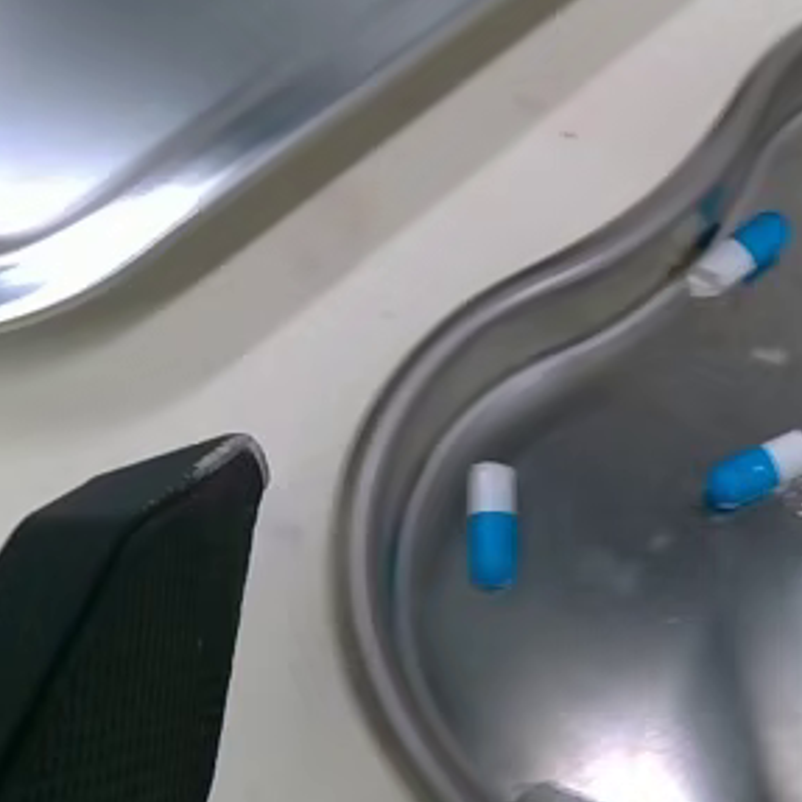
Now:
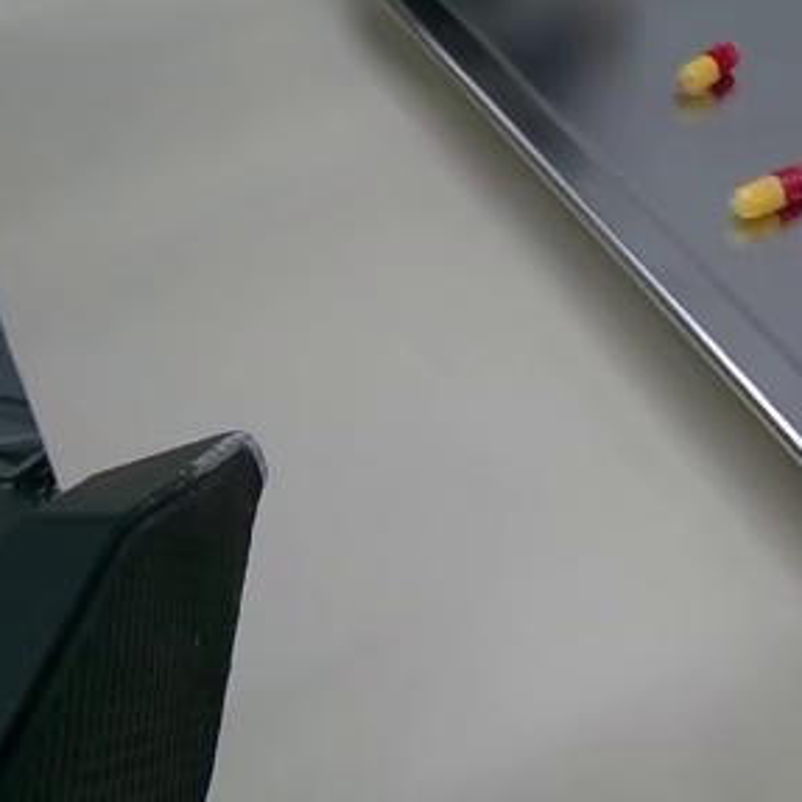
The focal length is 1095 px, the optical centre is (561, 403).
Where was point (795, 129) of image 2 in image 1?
out of view
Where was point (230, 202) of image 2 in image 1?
out of view
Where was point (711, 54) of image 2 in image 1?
out of view
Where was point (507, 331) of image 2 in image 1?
out of view
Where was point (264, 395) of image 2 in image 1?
out of view
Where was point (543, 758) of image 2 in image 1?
out of view
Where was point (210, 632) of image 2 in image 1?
on the gripper
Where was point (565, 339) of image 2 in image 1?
out of view
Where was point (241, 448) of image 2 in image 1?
on the gripper
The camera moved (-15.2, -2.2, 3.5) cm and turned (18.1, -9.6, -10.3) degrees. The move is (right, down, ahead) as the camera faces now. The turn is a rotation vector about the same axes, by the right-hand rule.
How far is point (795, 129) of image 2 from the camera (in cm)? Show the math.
Same point in image 1: out of view, so can't triangulate
Depth by eye ≈ 27.1 cm
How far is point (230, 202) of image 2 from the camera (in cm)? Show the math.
Same point in image 1: out of view, so can't triangulate
Depth by eye ≈ 25.7 cm
